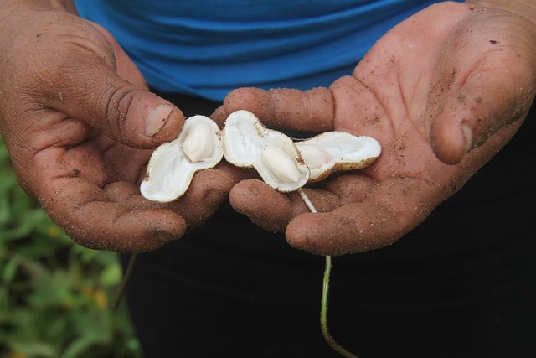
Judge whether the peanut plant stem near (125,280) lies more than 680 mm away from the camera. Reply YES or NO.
NO
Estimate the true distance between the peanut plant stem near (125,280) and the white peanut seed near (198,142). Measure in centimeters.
approx. 8.7 cm
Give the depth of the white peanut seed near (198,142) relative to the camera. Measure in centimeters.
approx. 38.5 cm
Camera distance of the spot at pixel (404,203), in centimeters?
approx. 35.1 cm
